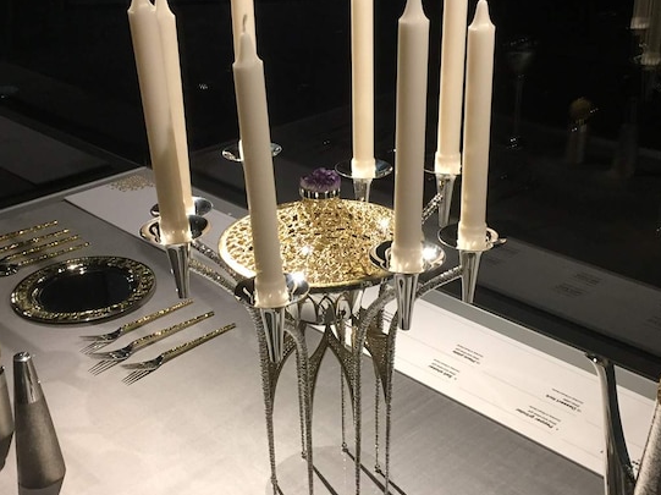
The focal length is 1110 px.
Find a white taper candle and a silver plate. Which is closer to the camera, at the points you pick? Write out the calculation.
White taper candle: at (409, 135), depth ≈ 87.7 cm
Silver plate: at (83, 290), depth ≈ 151.8 cm
Depths: 87.7 < 151.8
Answer: white taper candle
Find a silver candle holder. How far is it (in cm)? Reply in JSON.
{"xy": [329, 307], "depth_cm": 100.3}
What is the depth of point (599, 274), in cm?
134.1
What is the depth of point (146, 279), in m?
1.520
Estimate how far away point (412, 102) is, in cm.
86.5
